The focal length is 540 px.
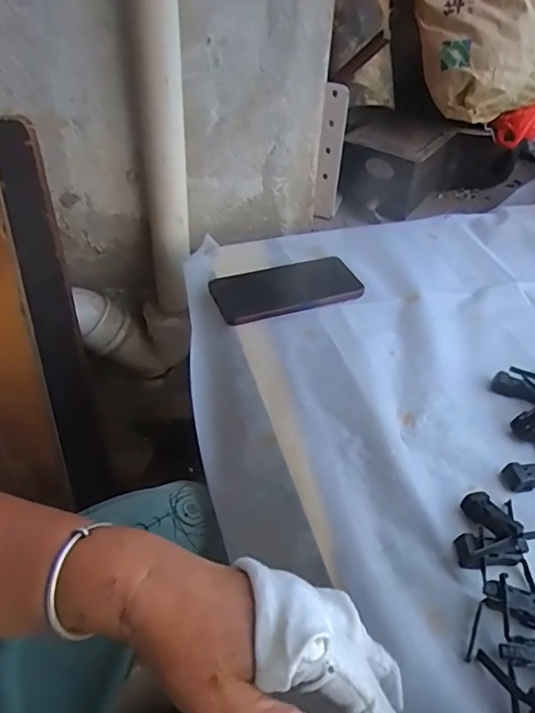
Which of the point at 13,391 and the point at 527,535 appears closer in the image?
the point at 527,535

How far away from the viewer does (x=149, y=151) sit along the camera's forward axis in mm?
661

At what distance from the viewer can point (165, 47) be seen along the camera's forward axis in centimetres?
53.7

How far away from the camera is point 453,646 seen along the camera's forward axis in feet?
1.10

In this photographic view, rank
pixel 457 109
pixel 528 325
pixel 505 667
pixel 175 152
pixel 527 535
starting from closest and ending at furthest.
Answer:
pixel 505 667 < pixel 527 535 < pixel 528 325 < pixel 175 152 < pixel 457 109

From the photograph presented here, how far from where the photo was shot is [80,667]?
42.4cm

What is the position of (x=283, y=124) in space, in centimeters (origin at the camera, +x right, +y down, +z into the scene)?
(2.2, -29.8, 67.7)

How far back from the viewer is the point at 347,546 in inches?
15.24

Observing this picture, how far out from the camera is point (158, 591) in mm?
267

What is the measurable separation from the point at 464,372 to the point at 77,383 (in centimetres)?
52.5

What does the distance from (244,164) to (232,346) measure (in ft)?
0.97

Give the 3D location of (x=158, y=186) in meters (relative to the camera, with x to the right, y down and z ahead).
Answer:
(-0.138, -0.218, 0.690)

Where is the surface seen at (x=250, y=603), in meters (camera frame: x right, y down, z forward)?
(-0.007, 0.120, 0.266)

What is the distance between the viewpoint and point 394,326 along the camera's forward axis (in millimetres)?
568

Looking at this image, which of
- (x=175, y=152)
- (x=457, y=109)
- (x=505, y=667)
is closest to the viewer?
(x=505, y=667)

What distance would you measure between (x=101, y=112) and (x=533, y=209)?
2.019 feet

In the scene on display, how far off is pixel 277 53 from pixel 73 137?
266 millimetres

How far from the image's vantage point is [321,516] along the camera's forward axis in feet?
1.33

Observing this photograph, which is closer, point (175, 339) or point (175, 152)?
point (175, 152)

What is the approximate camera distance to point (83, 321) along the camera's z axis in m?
0.76

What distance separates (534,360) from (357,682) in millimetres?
394

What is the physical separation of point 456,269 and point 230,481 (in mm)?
392

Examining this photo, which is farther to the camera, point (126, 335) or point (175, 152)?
point (126, 335)
